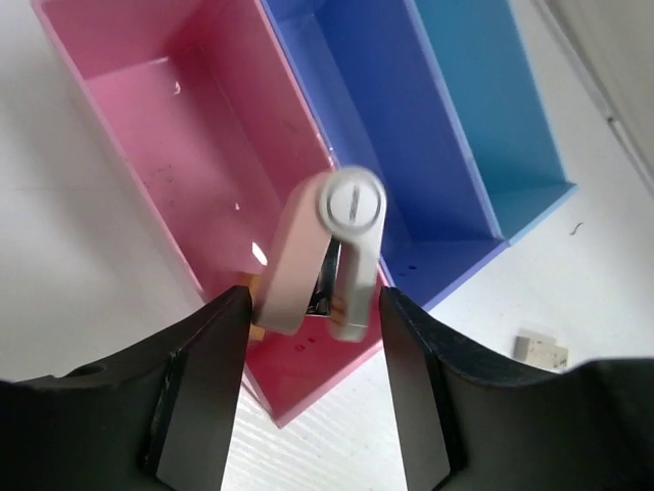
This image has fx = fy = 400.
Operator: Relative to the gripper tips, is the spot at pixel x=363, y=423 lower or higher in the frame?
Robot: Lower
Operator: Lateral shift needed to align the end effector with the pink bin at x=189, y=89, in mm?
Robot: Left by 67 mm
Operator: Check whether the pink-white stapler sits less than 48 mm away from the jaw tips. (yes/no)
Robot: Yes
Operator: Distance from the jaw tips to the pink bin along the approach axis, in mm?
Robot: 115 mm
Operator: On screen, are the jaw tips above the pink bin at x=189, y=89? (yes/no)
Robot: No
